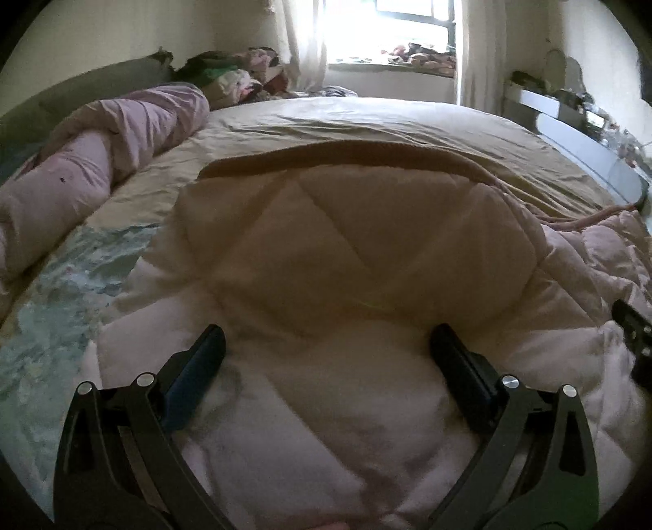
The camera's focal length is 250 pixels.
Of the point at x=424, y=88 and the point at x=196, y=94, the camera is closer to the point at x=196, y=94.
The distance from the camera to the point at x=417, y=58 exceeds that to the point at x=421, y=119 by 96cm.
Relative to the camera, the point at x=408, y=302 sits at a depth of 12cm.
